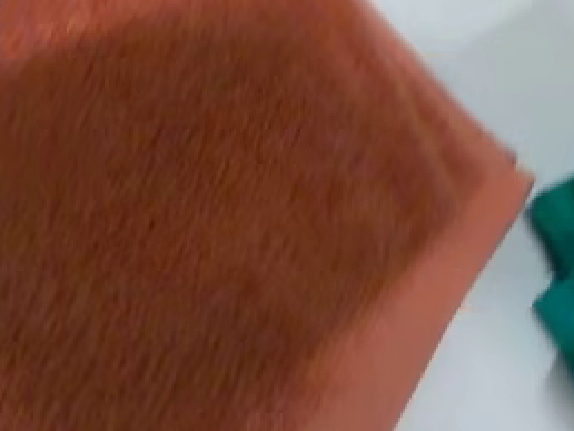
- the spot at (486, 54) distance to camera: 0.348 m.
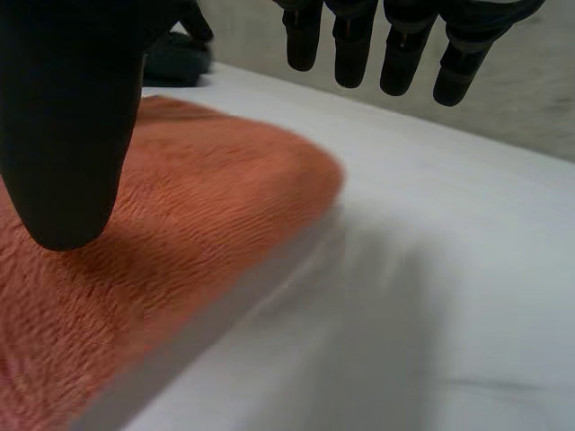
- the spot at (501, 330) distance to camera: 0.179 m.
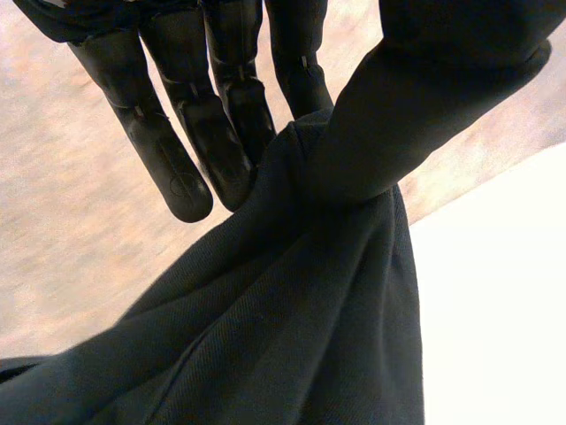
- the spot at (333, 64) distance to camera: 0.618 m.
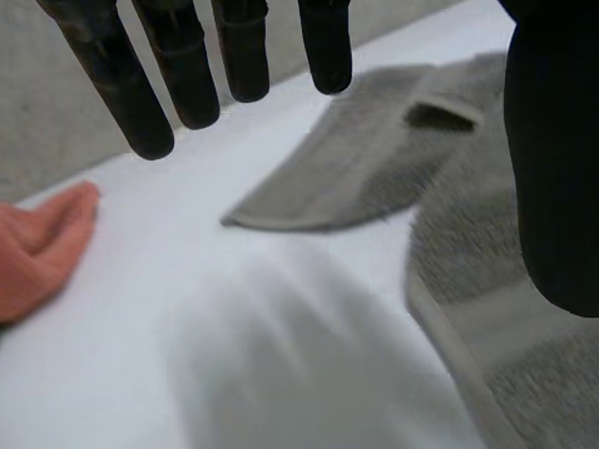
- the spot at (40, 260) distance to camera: 0.360 m.
